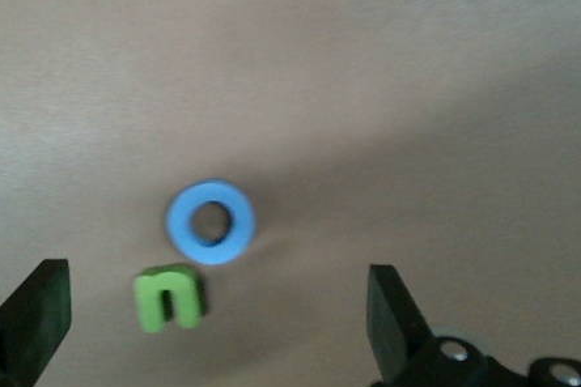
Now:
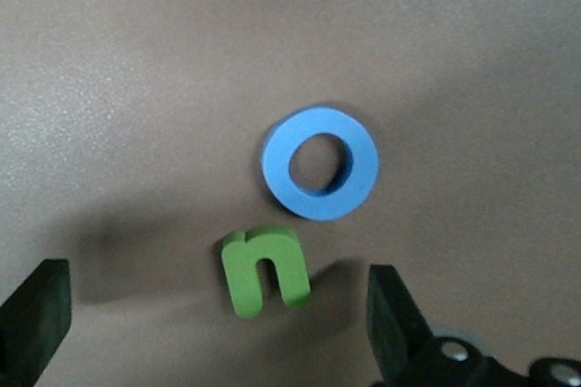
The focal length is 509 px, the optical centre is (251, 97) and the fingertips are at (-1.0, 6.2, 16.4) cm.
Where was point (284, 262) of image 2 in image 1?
[181, 293]
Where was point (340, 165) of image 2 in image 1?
[229, 225]
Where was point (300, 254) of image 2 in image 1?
[193, 288]
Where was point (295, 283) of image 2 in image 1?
[188, 309]
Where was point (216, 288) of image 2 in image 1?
[127, 310]
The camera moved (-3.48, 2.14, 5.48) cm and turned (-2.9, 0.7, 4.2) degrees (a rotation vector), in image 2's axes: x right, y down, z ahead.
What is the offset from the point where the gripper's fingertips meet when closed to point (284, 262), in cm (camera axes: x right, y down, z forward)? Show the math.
Same point in image 1: (181, 293)
Lens distortion: small
Corrected for the turn = (181, 293) rotated by (2.9, -0.7, -4.2) degrees = (189, 269)
Disparity in x = 189 - 284 = -95 px
Pixels from centre = 189 - 251 = -62 px
Depth = (focal length * move right - pixels from centre * move ahead) / disparity = (509 * (-3.48) - (-62) * 5.48) / (-95) = (-1771.32 - (-339.76)) / (-95) = -1431.56 / (-95) = 15.1 cm
Right of the camera = (x - centre x) * depth / focal length = (284 - 251) * 15.1 / 509 = 1.0 cm
Down from the camera = (y - centre y) * depth / focal length = (262 - 97) * 15.1 / 509 = 4.9 cm
From the fingertips = (right, down, depth) - fingertips = (1.0, 4.9, 15.1) - (-1.0, 6.2, 16.4) = (2.0, -1.3, -1.3) cm
Between the fingers? maybe
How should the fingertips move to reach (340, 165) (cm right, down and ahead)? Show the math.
Same point in image 1: (229, 225)
Lens distortion: small
Corrected for the turn = (229, 225) rotated by (2.9, -0.7, -4.2) degrees = (231, 199)
Disparity in x = 231 - 340 = -109 px
Pixels from centre = 231 - 251 = -20 px
Depth = (focal length * move right - pixels from centre * move ahead) / disparity = (509 * (-3.48) - (-20) * 5.48) / (-109) = (-1771.32 - (-109.6)) / (-109) = -1661.72 / (-109) = 15.2 cm
Right of the camera = (x - centre x) * depth / focal length = (340 - 251) * 15.2 / 509 = 2.7 cm
Down from the camera = (y - centre y) * depth / focal length = (165 - 97) * 15.2 / 509 = 2.0 cm
From the fingertips = (right, down, depth) - fingertips = (2.7, 2.0, 15.2) - (-1.0, 6.2, 16.4) = (3.7, -4.2, -1.2) cm
Between the fingers? no
